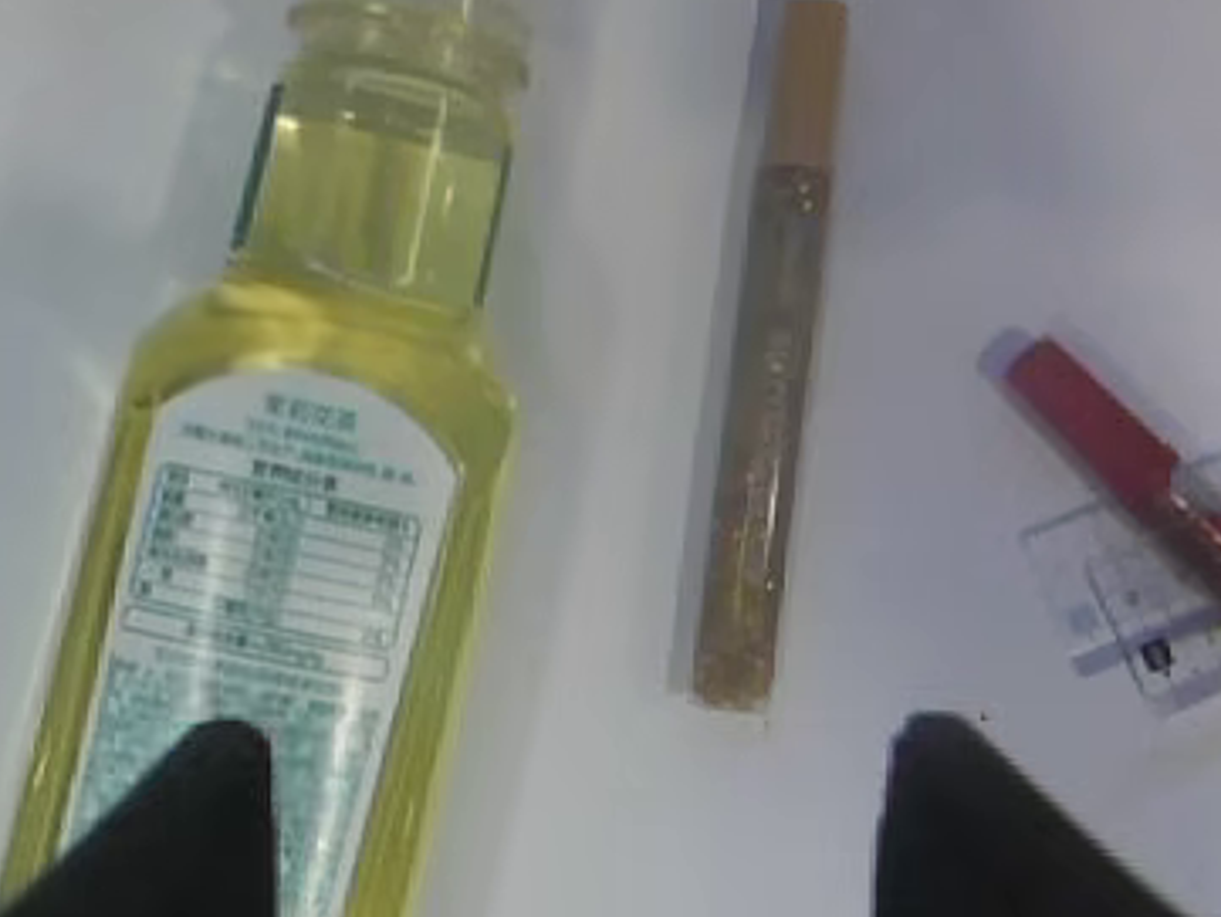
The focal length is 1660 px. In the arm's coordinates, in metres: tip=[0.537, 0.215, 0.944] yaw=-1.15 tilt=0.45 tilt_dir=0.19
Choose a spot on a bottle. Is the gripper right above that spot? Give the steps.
Bottle: pixel (312, 431)
Where the gripper would land: (472, 671)
Gap right in the picture ~ -0.024 m
Gap up in the picture ~ 0.035 m
Picture right, in the arm's axes = (cos(yaw), sin(yaw)) = (cos(-1.15), sin(-1.15)) = (0.408, -0.913)
Picture up, in the arm's axes = (-sin(yaw), cos(yaw)) = (0.913, 0.408)
Move = gap right * picture right + gap up * picture up = -0.024 * (0.408, -0.913) + 0.035 * (0.913, 0.408) = (0.022, 0.036) m
Target = tip + move = (0.537, 0.215) + (0.022, 0.036) = (0.559, 0.251) m
Length of the move = sqrt(0.022**2 + 0.036**2) = 0.042 m
Lined up (within 0.02 m)? 0.042 >= 0.02, so no
